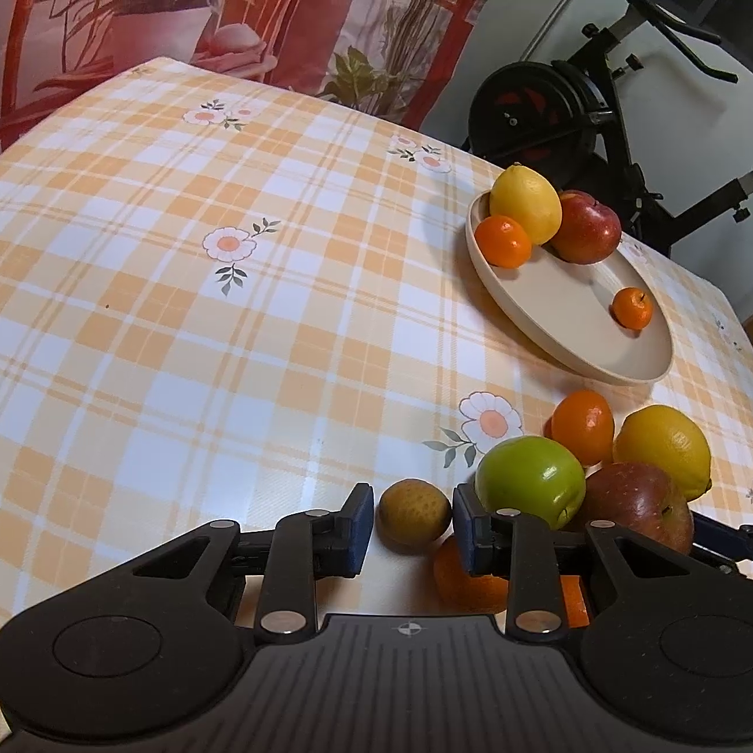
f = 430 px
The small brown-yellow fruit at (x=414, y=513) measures 0.027 meters across.
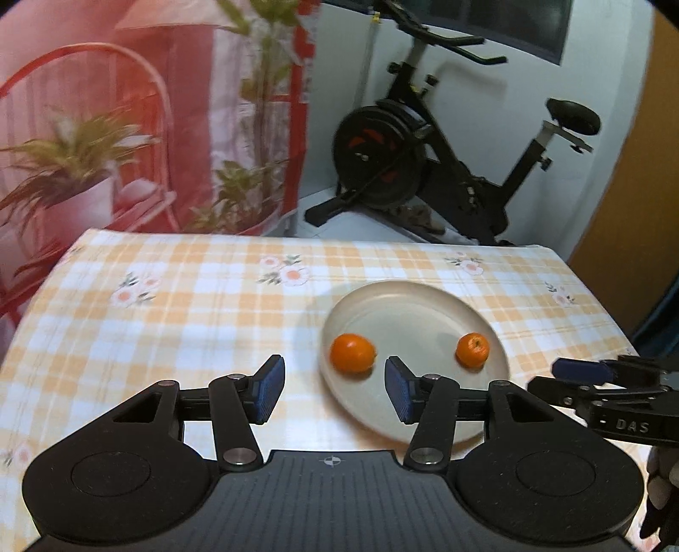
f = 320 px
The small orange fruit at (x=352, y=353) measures 0.042 meters across.
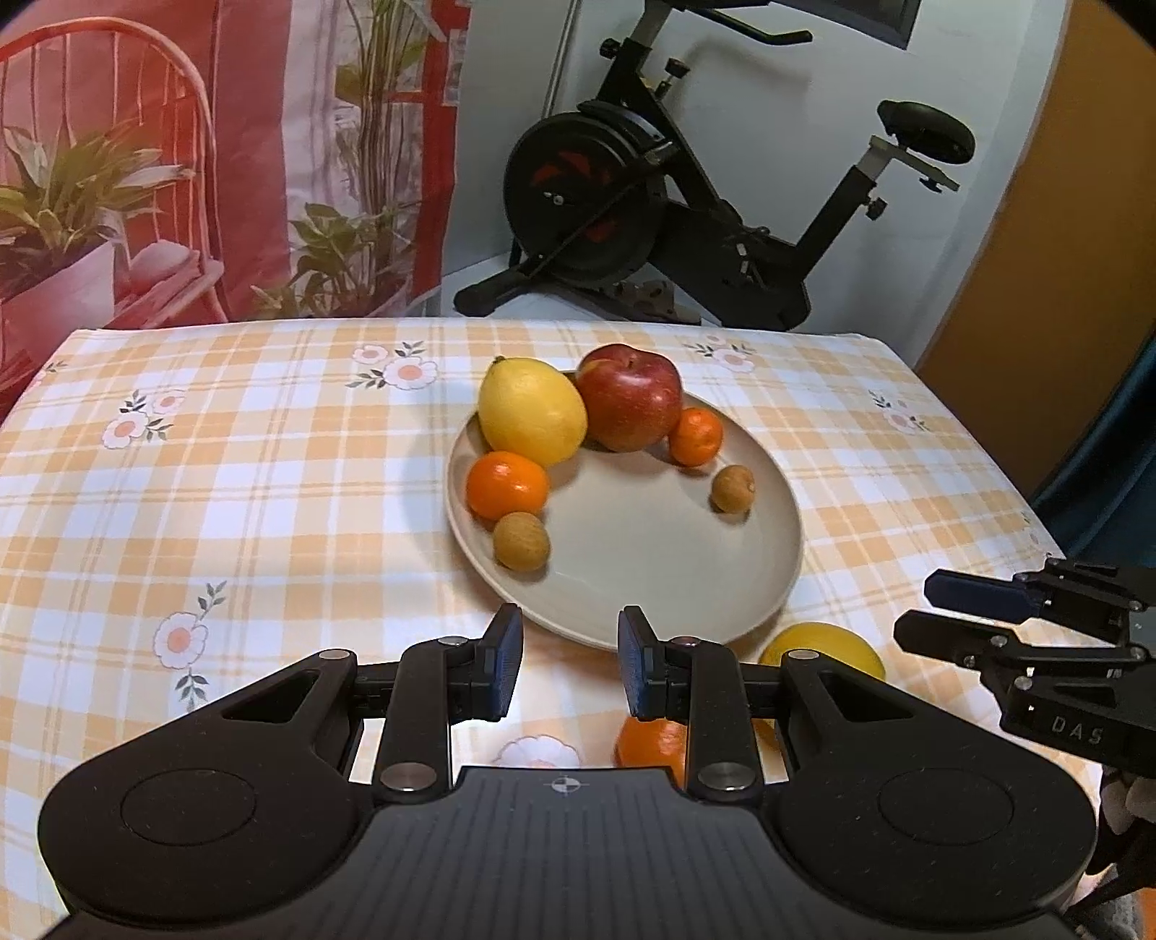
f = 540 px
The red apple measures 0.056 meters across.
